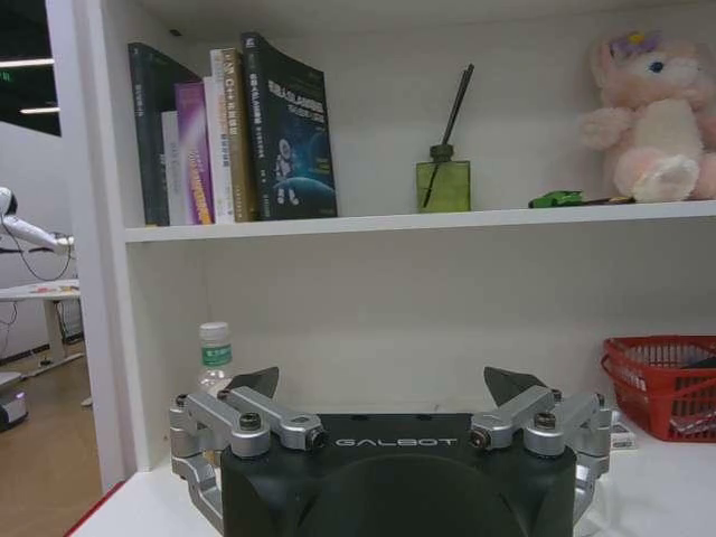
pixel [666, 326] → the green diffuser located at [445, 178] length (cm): 47.6
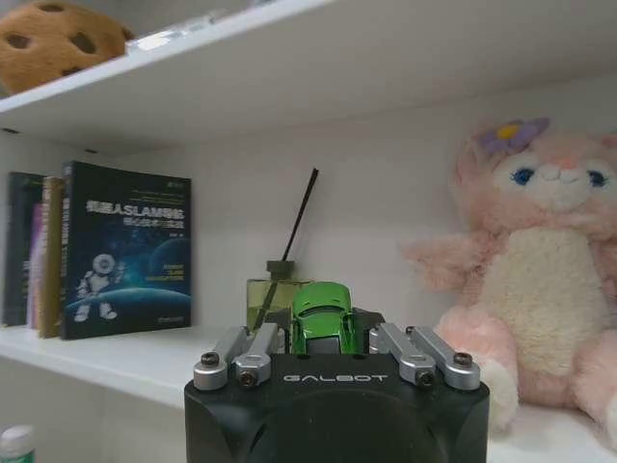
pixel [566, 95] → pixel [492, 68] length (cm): 9.9
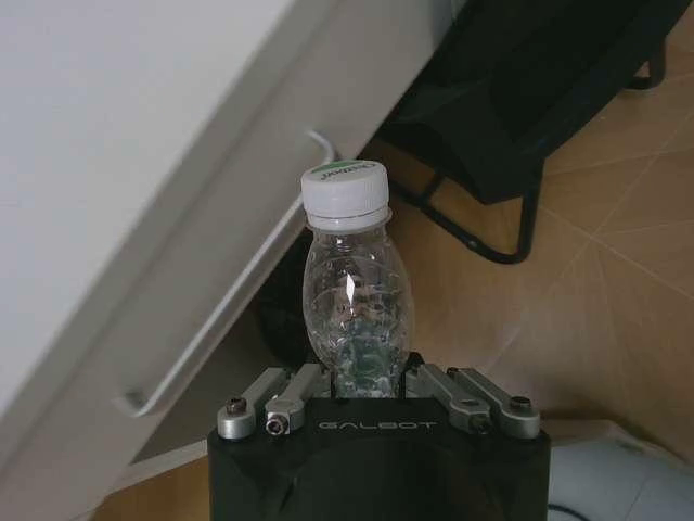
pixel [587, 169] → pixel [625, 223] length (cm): 14.2
